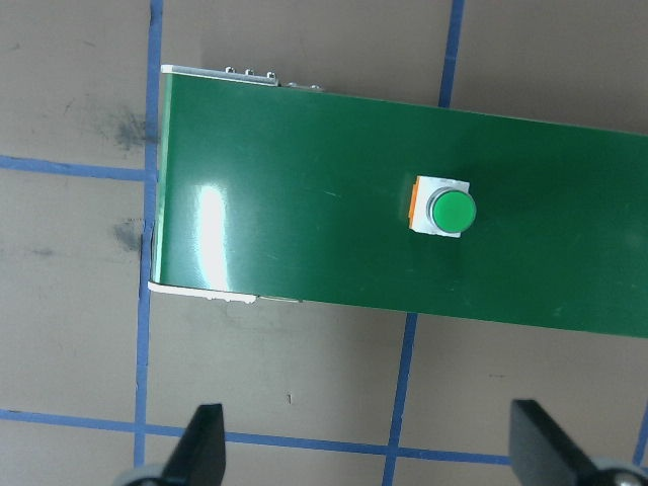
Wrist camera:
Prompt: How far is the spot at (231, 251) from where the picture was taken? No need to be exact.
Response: Close to 34cm.

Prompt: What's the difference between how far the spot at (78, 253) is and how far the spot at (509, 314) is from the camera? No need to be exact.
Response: 6cm.

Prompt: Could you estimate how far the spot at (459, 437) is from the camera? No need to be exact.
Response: Approximately 45cm.

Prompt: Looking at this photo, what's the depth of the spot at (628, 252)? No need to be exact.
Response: I'd say 35cm.

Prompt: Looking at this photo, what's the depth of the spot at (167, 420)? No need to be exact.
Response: It's 44cm away.

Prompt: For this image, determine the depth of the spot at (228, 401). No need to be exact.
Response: 44cm from the camera.

